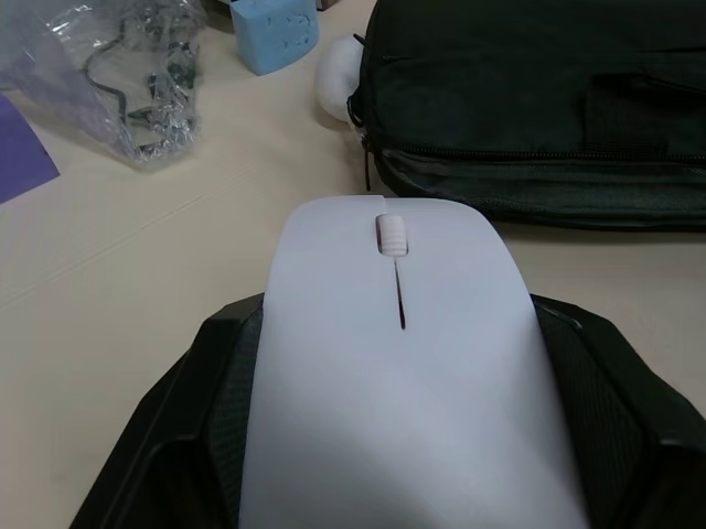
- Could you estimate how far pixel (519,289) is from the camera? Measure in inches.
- 3.5 in
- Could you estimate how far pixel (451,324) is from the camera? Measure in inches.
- 3.2 in
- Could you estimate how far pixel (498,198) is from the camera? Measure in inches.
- 8.4 in
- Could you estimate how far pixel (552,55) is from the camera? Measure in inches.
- 9.7 in
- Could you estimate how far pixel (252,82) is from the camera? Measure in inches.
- 14.6 in
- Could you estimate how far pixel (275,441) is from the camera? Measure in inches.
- 2.8 in
